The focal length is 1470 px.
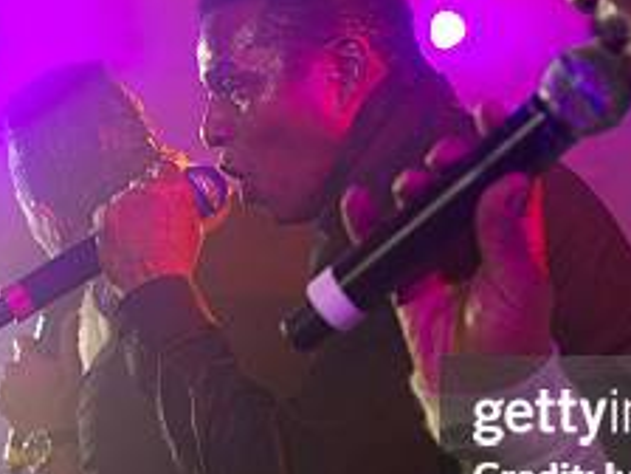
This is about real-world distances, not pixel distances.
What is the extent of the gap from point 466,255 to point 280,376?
93 cm

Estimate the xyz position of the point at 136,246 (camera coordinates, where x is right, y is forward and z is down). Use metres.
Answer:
(-0.24, 1.98, 0.01)

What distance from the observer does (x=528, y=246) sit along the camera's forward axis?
4.11 feet

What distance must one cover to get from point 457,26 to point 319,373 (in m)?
5.35

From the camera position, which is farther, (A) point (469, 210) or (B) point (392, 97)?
(B) point (392, 97)

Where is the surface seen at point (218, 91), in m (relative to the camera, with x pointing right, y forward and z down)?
(-0.14, 2.10, -0.21)

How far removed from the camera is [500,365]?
124cm

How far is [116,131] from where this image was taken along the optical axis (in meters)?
2.71

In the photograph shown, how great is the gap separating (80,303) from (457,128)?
133cm

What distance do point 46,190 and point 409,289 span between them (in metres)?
1.52

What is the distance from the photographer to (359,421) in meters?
1.68

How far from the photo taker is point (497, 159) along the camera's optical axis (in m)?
1.24

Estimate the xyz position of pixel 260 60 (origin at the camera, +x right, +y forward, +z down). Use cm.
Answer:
(-8, 207, -25)

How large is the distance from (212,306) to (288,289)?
0.41 feet

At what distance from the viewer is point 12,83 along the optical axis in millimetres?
6339

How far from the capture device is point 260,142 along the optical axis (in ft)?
6.80

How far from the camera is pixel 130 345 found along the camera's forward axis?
6.46ft

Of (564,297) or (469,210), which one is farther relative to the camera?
(564,297)

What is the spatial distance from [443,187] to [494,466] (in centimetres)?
24

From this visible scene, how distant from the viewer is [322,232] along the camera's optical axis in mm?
1921
